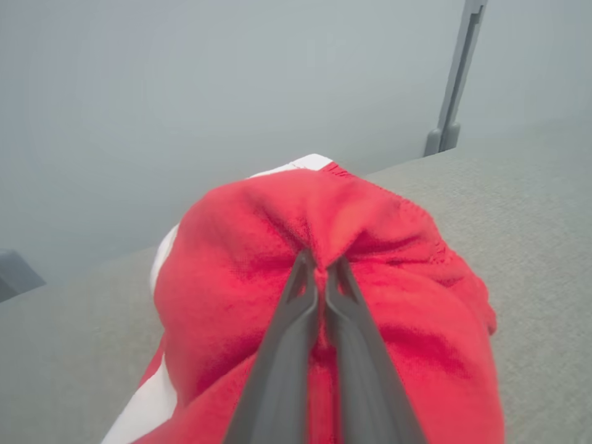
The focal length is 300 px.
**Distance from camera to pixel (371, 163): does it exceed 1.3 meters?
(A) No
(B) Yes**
A

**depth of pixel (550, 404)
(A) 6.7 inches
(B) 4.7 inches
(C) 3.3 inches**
A

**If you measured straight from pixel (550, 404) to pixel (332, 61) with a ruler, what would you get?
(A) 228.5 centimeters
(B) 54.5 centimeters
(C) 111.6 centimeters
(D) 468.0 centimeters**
B

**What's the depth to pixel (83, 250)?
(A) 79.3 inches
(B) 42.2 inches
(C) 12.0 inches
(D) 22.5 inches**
D

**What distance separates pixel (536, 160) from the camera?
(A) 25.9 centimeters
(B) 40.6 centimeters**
B

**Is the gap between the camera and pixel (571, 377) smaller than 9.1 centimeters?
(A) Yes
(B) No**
B

